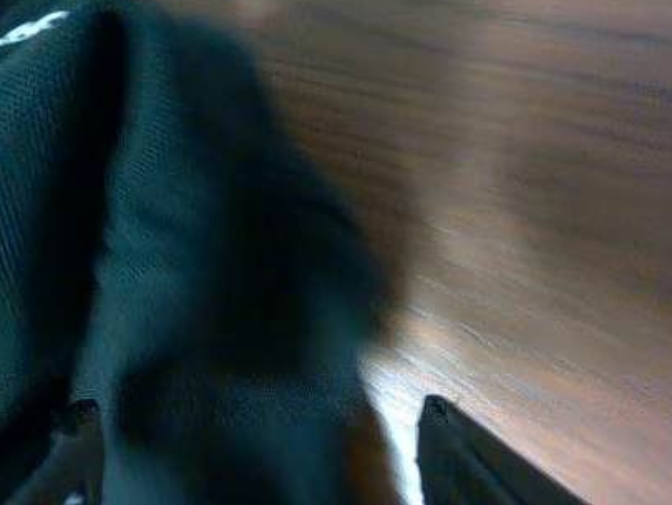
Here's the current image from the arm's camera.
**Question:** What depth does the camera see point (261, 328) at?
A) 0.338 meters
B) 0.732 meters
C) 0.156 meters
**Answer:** C)

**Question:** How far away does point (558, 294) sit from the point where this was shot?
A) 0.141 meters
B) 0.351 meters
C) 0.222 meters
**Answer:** A)

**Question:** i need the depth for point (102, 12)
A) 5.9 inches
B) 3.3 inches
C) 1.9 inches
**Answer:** A)

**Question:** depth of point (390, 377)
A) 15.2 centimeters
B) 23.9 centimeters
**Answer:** A)

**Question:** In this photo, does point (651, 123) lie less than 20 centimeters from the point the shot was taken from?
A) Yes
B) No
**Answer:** A)

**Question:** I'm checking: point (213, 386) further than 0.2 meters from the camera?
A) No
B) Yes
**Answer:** A)

